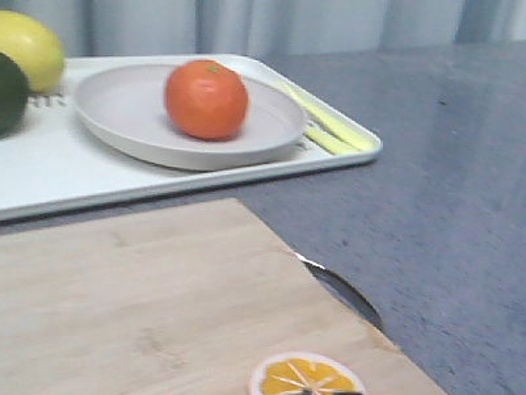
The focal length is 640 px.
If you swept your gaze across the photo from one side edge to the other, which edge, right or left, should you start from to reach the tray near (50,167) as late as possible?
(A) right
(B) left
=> A
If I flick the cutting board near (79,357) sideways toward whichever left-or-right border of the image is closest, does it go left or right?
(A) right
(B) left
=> B
